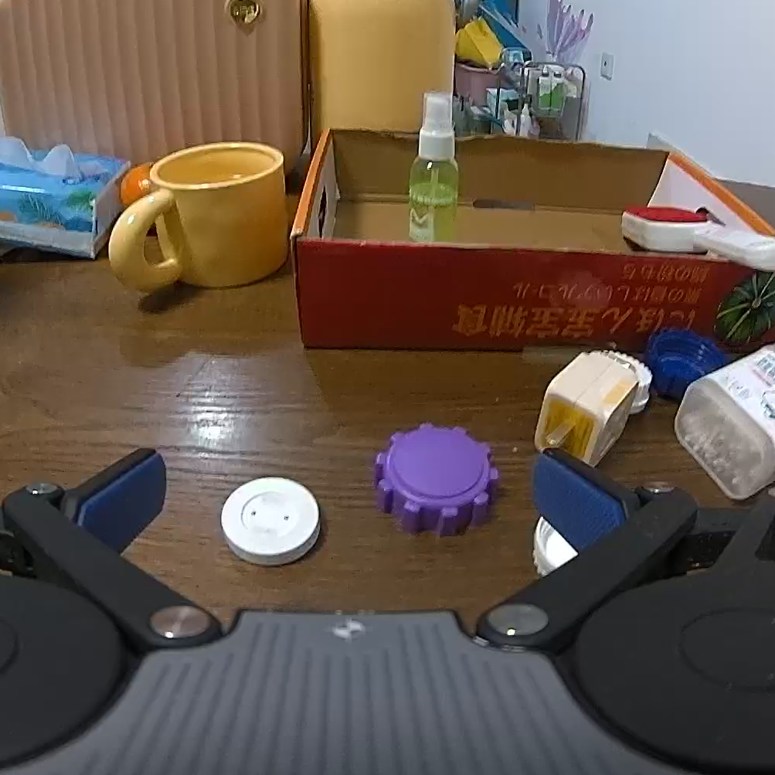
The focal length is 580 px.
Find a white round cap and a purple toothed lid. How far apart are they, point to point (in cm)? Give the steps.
White round cap: pixel (269, 519), depth ≈ 22.1 cm
Purple toothed lid: pixel (436, 477), depth ≈ 23.0 cm
Difference across the image ≈ 7.0 cm
Depth difference = 23.0 − 22.1 = 0.9 cm
Distance = √(difference across the image² + depth difference²) = √(7.0² + 0.9²) = 7.1 cm
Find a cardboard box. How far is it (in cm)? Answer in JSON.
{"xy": [539, 268], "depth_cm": 29.4}
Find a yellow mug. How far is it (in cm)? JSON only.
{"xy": [218, 212], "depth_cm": 36.0}
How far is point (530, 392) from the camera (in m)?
0.300
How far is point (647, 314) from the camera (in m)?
0.309
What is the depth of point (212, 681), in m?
0.049
